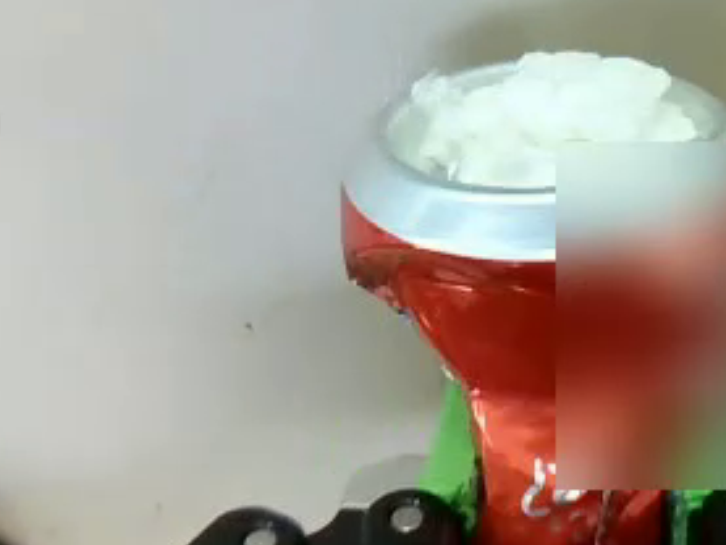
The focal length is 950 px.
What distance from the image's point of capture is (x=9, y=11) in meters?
0.169

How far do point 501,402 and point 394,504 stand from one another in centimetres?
1.8

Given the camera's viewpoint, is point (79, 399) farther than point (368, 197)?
Yes

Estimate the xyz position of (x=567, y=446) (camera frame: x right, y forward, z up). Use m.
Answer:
(0.024, 0.112, -0.021)

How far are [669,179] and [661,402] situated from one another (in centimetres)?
2.7

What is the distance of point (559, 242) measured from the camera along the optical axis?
10.6 centimetres

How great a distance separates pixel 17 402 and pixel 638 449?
5.67 inches

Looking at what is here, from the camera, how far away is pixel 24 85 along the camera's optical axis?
17.4 cm

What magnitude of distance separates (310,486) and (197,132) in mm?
75

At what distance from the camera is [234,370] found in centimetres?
18.6

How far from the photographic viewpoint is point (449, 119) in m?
0.113

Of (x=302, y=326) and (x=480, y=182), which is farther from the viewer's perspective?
(x=302, y=326)

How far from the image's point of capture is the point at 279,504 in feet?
0.648

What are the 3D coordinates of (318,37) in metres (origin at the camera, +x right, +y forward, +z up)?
(-0.008, 0.158, 0.039)

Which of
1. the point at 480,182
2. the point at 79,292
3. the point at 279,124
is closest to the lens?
the point at 480,182

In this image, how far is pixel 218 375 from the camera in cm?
18.8

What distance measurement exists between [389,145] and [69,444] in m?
0.123

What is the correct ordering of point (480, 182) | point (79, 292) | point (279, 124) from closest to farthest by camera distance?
1. point (480, 182)
2. point (279, 124)
3. point (79, 292)

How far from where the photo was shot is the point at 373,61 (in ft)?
0.516

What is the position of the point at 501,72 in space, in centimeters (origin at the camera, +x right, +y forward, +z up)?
(1.7, 11.6, 2.5)

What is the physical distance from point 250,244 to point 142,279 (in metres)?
0.025

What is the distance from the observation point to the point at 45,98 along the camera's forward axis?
0.570 feet

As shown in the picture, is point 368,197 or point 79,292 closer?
point 368,197
